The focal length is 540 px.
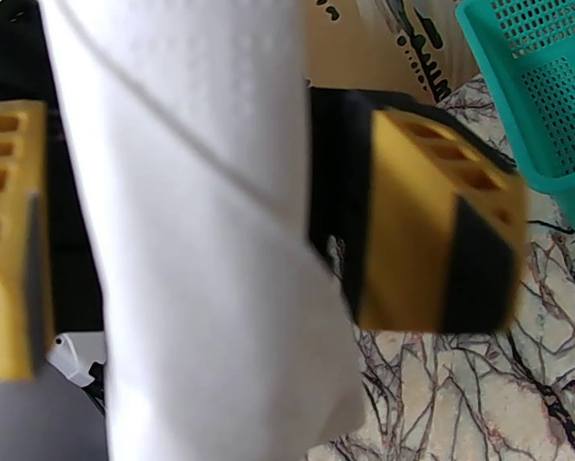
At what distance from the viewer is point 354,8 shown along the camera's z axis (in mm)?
647

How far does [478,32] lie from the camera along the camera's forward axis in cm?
55.9

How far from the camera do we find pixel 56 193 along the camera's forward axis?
0.424 ft

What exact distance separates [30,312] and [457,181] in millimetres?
82

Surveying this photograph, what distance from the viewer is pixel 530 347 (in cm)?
39.8

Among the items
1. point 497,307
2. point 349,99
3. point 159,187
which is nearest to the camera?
point 159,187

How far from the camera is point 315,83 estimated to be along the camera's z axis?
69.2 centimetres

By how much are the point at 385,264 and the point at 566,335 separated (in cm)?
34.2

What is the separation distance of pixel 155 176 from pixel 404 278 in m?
0.081

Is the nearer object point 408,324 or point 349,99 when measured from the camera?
point 408,324

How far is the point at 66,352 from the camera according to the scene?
41.4 centimetres

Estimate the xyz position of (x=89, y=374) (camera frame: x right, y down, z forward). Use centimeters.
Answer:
(-16.2, 12.3, 41.9)

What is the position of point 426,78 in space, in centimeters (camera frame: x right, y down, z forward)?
(20.4, -20.9, 72.4)

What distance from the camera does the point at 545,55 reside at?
0.586 meters

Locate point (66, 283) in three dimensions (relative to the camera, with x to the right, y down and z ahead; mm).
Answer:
(-59, 15, 137)

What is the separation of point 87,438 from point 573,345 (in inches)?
21.51

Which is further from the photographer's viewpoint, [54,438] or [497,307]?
[54,438]

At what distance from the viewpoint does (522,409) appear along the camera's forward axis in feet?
1.205

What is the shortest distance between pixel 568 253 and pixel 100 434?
549 mm

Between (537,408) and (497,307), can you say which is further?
(537,408)

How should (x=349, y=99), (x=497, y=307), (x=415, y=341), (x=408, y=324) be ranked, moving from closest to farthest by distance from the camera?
1. (x=497, y=307)
2. (x=408, y=324)
3. (x=349, y=99)
4. (x=415, y=341)

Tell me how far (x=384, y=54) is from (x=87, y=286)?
2.076ft

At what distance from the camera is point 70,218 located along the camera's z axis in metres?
0.133
